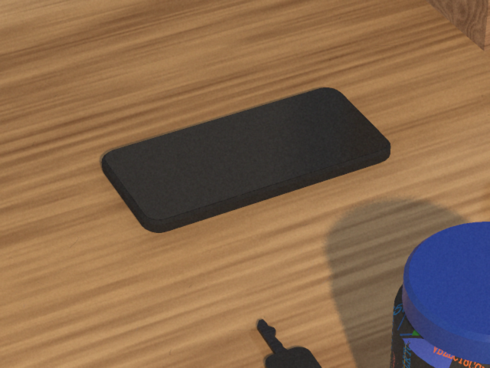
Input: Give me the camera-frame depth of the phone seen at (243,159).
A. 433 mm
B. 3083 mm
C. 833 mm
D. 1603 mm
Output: C.
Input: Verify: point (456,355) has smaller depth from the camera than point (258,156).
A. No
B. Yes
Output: B.
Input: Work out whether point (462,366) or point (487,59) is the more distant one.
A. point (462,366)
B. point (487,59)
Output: B.
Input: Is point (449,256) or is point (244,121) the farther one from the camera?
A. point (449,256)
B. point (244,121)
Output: B.
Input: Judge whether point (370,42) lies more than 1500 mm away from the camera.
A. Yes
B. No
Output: B.
